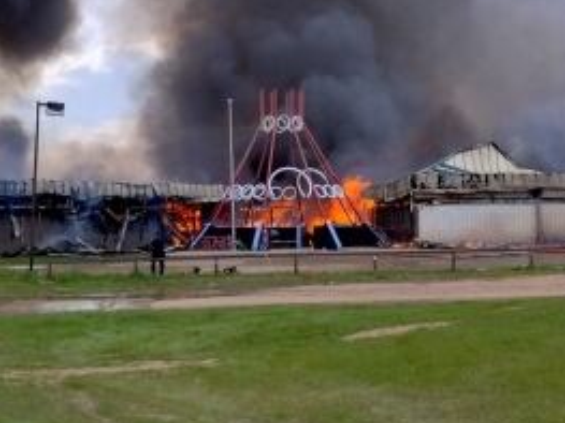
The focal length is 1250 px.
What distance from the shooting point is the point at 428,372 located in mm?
17684

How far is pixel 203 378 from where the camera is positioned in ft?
63.6

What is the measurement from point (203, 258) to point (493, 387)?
43428 mm

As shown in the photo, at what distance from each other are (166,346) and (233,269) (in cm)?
2916

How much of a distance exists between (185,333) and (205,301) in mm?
11573

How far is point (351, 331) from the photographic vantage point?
24402 mm

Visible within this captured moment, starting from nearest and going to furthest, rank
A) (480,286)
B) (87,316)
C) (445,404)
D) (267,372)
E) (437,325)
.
(445,404), (267,372), (437,325), (87,316), (480,286)

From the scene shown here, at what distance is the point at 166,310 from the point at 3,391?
16.0 meters

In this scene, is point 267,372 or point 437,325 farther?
point 437,325

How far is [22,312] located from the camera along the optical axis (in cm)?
3595

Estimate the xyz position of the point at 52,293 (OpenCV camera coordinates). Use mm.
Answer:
(-8177, 2902, 44406)

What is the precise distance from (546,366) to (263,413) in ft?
13.1

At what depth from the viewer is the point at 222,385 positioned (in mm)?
18482

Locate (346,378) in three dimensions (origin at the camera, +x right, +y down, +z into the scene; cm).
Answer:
(91, 238, 1809)

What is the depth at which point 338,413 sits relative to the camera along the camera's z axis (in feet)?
50.4

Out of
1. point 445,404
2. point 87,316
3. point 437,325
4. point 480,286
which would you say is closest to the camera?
point 445,404

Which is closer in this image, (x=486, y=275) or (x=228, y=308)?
(x=228, y=308)

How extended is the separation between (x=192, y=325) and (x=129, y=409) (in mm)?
11997

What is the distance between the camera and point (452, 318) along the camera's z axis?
81.9 feet

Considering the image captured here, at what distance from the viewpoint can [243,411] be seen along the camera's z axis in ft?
52.7

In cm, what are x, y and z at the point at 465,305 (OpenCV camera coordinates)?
(415, 215, 2908)

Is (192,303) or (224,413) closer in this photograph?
(224,413)

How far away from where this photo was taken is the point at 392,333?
22.8 meters
